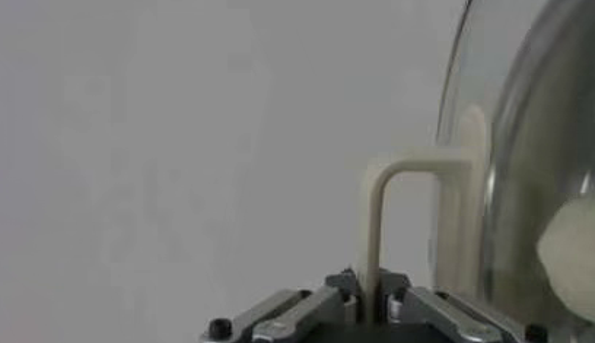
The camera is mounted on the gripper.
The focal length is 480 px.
* **point x=293, y=19 range from camera (centimetres):** 44.2
* **point x=174, y=190 depth estimate (centimetres):** 48.3
* **point x=105, y=178 depth (centimetres):** 48.4
